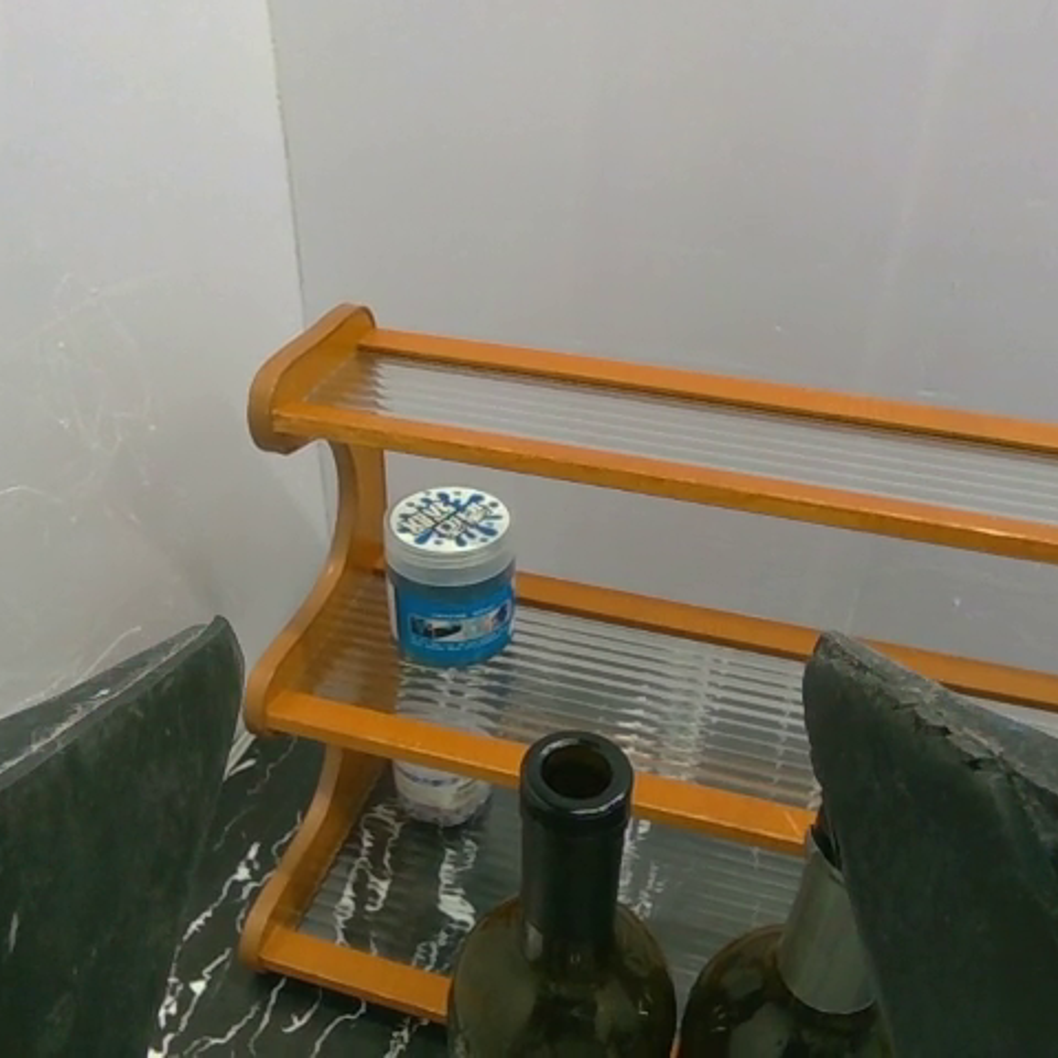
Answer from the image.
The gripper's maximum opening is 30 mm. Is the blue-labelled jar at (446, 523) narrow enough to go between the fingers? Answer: no
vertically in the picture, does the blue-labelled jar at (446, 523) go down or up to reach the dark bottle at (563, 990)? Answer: down
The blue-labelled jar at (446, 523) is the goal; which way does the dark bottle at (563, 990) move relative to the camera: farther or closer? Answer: farther
